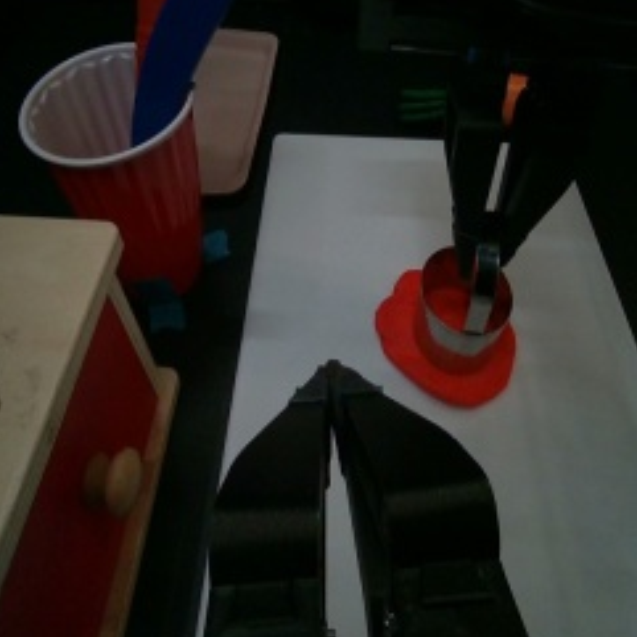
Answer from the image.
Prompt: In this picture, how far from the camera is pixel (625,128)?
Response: Approximately 39.9 centimeters

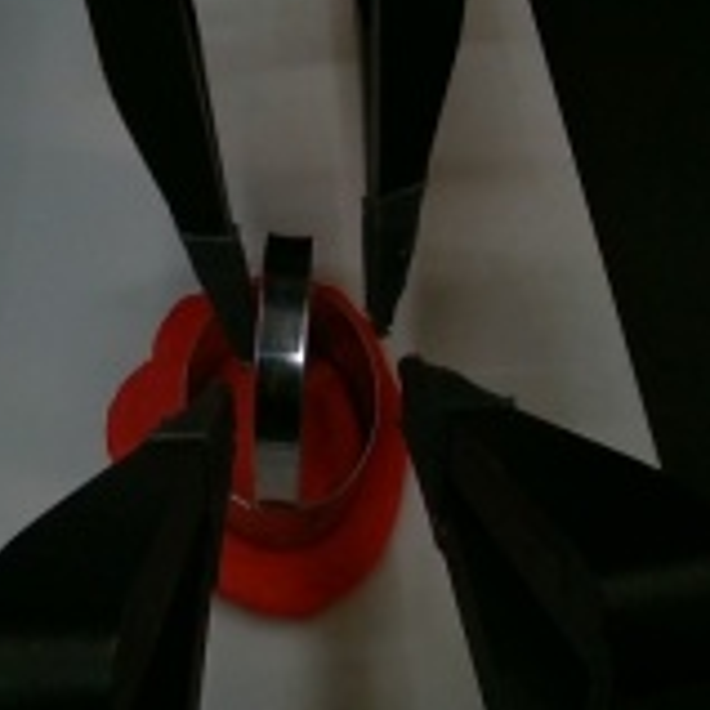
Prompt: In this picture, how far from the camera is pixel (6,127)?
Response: Approximately 26.5 centimeters

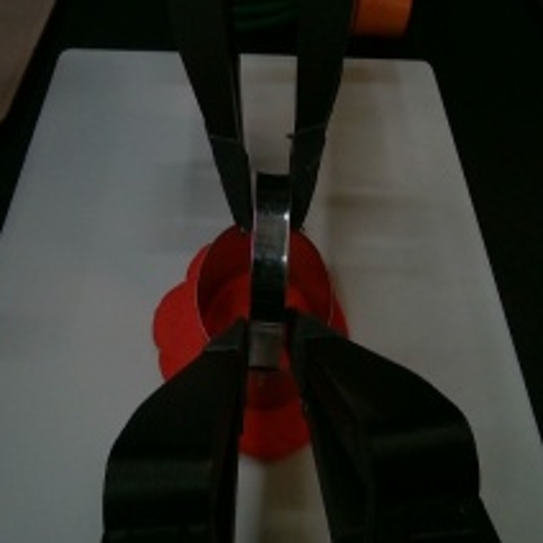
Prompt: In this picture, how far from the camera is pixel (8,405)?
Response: Approximately 17.9 centimeters

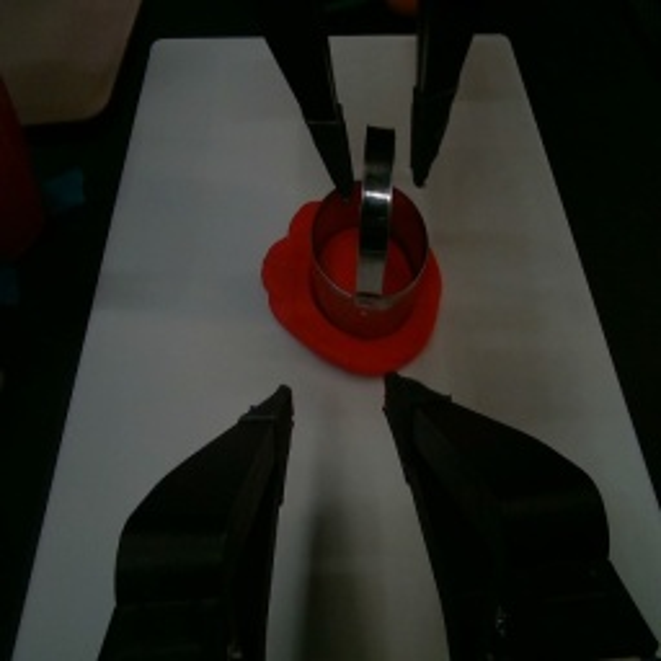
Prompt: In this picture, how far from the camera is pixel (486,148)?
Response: Approximately 26.4 centimeters

